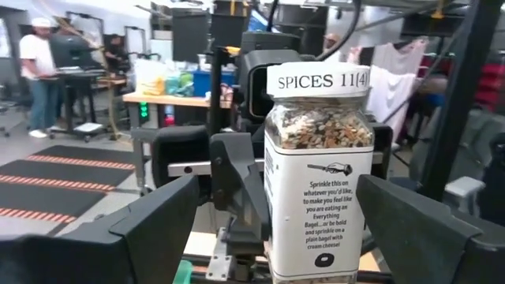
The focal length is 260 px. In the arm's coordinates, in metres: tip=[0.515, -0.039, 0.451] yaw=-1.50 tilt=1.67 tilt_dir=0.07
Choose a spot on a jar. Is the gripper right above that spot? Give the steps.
Jar: pixel (316, 181)
Where the gripper would land: (278, 189)
Gap right in the image ≈ 0.015 m
Gap up in the image ≈ -0.002 m
Image right, in the arm's axes = (cos(yaw), sin(yaw)) = (cos(-1.50), sin(-1.50)) = (0.071, -0.997)
Image up, in the arm's axes = (-sin(yaw), cos(yaw)) = (0.997, 0.071)
Move = gap right × image right + gap up × image up = 0.015 × (0.071, -0.997) + (-0.002) × (0.997, 0.071) = (-0.001, -0.015) m
New position = tip + move = (0.515, -0.039) + (-0.001, -0.015) = (0.514, -0.054) m
Distance to move = √((-0.001)² + (-0.015)²) = 0.015 m
Lined up (within 0.02 m)? 0.015 < 0.02, so yes
